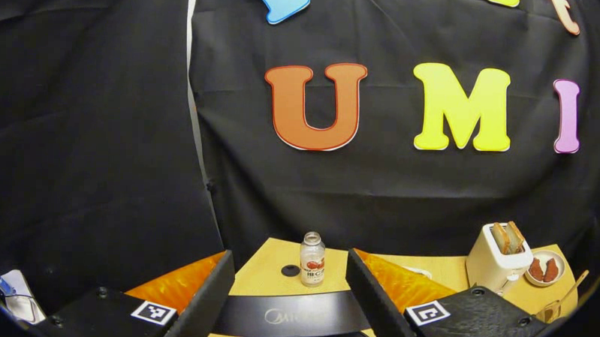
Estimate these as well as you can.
- depth of the small bottle at <311, 260>
- 0.489 m
- Tell me the distance between the camera and the wooden table at <263, 273>.
- 0.587 m
- How much is the distance from the small bottle at <311, 260> to the wooden table at <263, 273>?
- 0.184 m
